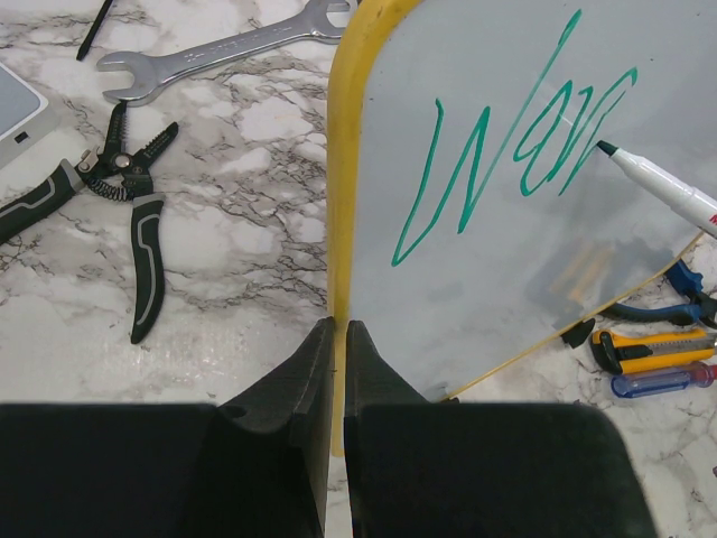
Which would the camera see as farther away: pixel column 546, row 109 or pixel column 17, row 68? Looks like pixel column 17, row 68.
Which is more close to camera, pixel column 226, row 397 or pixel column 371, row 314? Going with pixel column 371, row 314.
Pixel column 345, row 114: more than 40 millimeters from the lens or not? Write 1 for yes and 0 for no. 1
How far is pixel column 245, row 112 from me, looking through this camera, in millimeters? Maybe 354 millimeters.
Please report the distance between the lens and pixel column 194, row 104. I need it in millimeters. Pixel column 194, row 104 sits about 343 millimeters away.
